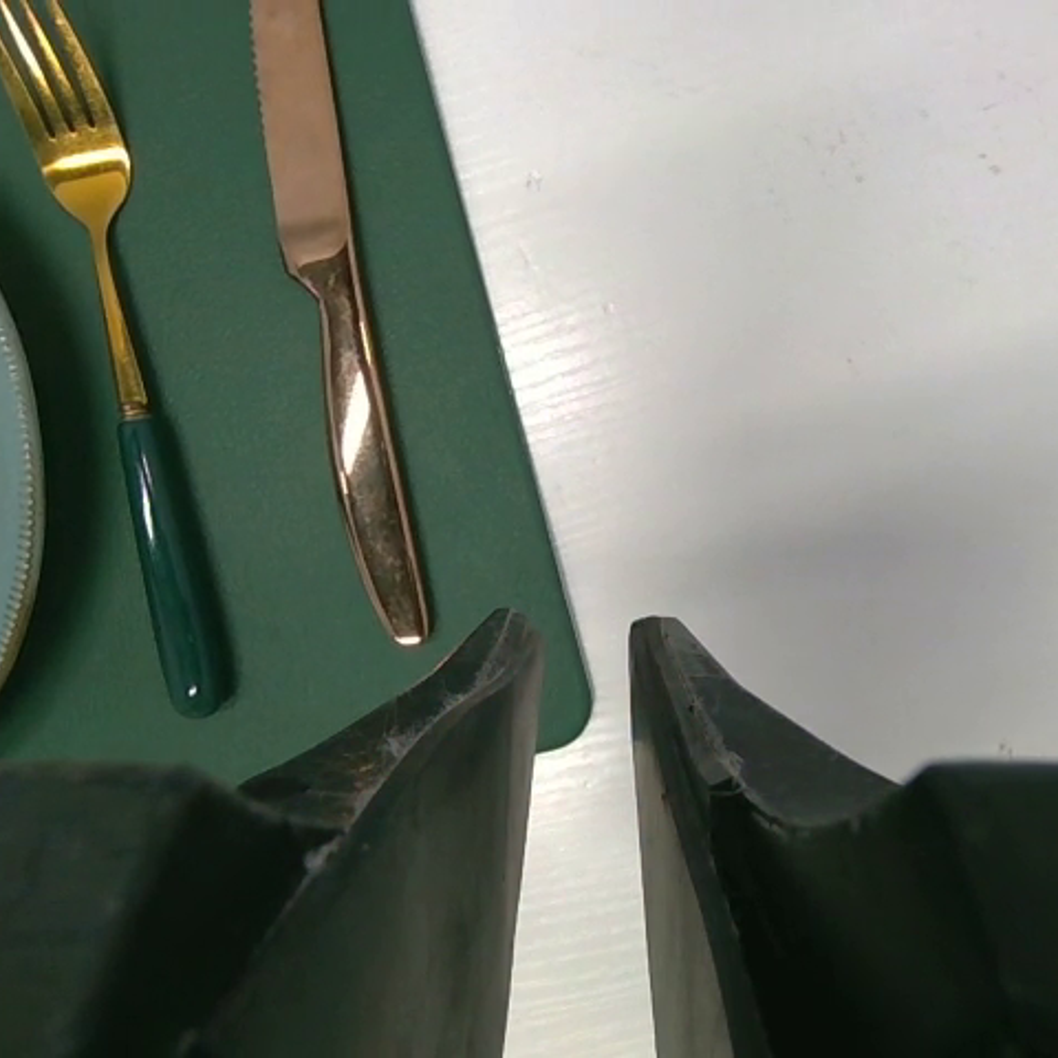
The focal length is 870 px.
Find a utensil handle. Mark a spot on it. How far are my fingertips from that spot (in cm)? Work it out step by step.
Where the fingertips would meet: at (581, 631), depth ≈ 14.9 cm
Utensil handle: at (364, 450), depth ≈ 22.5 cm
Forward = object depth − fingertip depth = 22.5 − 14.9 = 7.6 cm
Right of the fingertips ≈ -5.8 cm
Down from the fingertips ≈ -3.7 cm
Total distance = √(forward² + right² + down²) = √(7.6² + (-5.8)² + (-3.7)²) = 10.3 cm
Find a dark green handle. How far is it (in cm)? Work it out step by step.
Pixel: (168, 541)
Edges: (140, 417), (206, 714)
Apparent size = √((206 − 140)² + (714 − 417)²) = 304 px
Actual size ≈ 8.1 cm
Depth = focal length × actual size / apparent size = 870 × 8.1 / 304 = 23.2 cm
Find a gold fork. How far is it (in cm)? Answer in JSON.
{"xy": [65, 111], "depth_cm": 21.9}
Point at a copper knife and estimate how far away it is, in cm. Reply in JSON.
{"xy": [296, 104], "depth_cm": 21.7}
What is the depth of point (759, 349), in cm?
22.4
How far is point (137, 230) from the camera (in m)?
0.226
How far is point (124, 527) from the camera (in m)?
0.234
